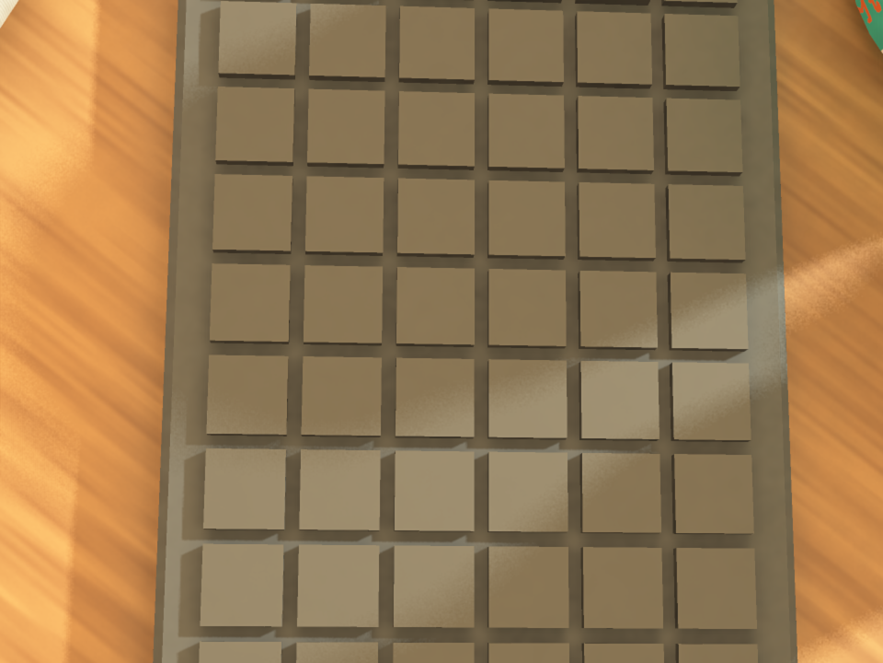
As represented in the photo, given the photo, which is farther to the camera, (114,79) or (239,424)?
(114,79)

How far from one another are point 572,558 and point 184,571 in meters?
0.08

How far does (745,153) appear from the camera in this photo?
13.37 inches

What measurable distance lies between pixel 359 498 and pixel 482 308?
47mm

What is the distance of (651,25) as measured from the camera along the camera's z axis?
13.53 inches

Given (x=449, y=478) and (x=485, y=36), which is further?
(x=485, y=36)

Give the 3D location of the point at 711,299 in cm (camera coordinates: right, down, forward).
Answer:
(5.6, -0.7, 33.0)

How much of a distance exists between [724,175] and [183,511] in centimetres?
13.3

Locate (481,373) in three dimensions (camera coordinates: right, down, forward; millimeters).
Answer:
(8, 9, 327)

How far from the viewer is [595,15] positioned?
1.116 ft

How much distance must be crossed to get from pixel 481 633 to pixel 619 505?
3.8 centimetres

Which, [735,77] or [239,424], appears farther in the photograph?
[735,77]

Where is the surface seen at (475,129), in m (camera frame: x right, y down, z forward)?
(0.007, -0.043, 0.337)

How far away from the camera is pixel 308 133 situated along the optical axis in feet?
1.09

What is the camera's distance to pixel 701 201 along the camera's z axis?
1.095ft

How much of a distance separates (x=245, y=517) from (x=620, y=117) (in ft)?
0.38

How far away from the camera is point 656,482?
32.2cm

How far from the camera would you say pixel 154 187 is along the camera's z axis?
1.130 ft

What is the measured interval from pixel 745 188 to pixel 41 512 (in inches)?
6.43

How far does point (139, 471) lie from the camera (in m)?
0.33

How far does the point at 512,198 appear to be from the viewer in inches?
13.04
